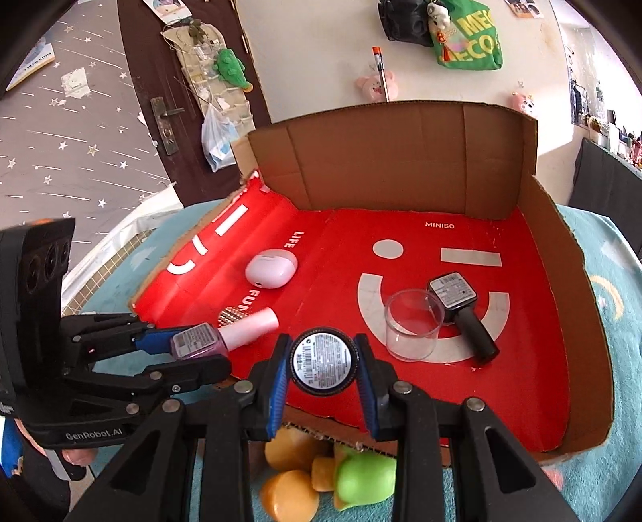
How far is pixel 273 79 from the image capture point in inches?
41.01

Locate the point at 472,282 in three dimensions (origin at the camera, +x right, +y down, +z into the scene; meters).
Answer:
(0.134, 0.003, 0.189)

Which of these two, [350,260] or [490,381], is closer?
[490,381]

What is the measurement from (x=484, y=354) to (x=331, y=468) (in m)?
0.12

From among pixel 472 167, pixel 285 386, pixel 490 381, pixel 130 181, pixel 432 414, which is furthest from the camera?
pixel 130 181

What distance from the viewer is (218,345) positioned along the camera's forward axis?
0.14m

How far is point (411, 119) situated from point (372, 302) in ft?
0.63

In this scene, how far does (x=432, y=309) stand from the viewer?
16.9cm

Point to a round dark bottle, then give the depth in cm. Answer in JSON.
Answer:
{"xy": [323, 363], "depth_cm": 9.6}

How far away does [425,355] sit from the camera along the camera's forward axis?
0.15m

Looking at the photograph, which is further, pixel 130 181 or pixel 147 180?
pixel 147 180

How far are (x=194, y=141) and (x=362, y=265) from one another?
992 mm

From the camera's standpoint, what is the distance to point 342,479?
8.7 cm

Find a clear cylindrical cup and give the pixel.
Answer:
[413, 324]

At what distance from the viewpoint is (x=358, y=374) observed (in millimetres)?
94

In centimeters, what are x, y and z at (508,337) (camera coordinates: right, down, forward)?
(13.9, 4.3, 14.1)

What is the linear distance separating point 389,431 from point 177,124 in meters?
1.10

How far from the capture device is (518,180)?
0.19m

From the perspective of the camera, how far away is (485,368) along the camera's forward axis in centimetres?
13.2
